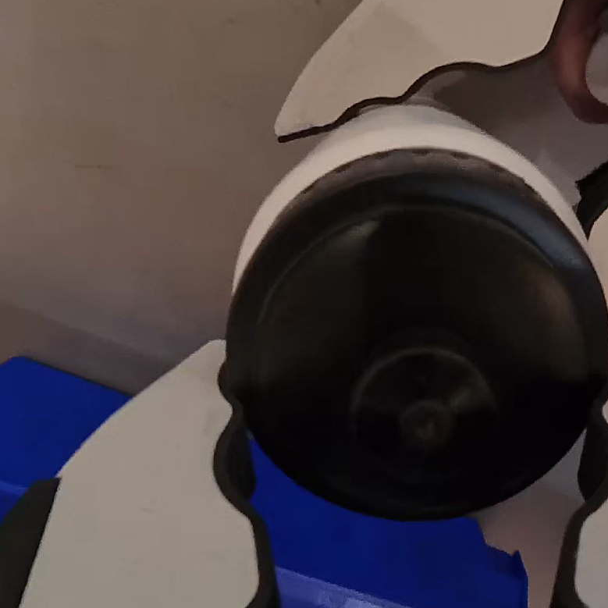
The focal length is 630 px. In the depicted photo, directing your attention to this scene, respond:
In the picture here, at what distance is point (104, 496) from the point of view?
89 mm

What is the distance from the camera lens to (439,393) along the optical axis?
0.099m

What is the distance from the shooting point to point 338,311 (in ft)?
0.330

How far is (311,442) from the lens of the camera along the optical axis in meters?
0.110

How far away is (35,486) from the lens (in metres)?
0.093
